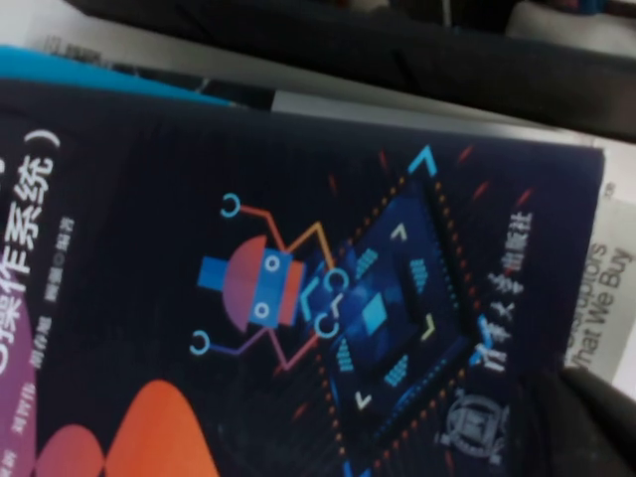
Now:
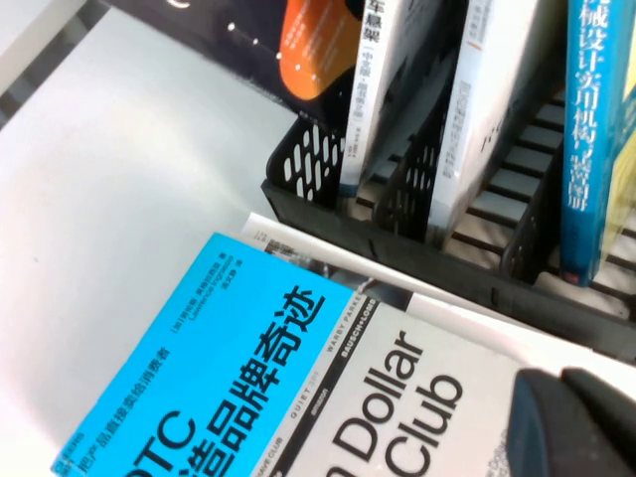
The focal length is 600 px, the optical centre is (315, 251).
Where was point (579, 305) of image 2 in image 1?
[552, 50]
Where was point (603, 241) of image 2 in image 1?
out of view
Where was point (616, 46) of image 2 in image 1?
out of view
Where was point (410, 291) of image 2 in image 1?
[271, 90]
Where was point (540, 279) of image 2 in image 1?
[516, 15]
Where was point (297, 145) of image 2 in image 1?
out of view
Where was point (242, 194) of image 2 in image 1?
out of view
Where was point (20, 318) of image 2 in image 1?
out of view
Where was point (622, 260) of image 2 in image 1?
out of view
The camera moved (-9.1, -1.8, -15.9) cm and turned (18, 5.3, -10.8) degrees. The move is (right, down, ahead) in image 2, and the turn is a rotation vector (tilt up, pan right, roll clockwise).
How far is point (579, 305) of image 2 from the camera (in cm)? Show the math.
Same point in image 1: (552, 50)
Lens distortion: small
Corrected for the turn = (552, 50) rotated by (-18, -5.3, 10.8) degrees = (495, 286)
Disparity in x = 495 - 579 = -84 px
Pixels from centre = 495 - 315 = 180 px
Depth = (focal length * move right - pixels from centre * move ahead) / disparity = (600 * (-9.1) - 180 * (-15.9)) / (-84) = (-5460 - (-2862)) / (-84) = -2598 / (-84) = 30.9 cm
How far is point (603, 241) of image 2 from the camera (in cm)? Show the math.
Same point in image 1: out of view, so can't triangulate
Depth ≈ 38.3 cm
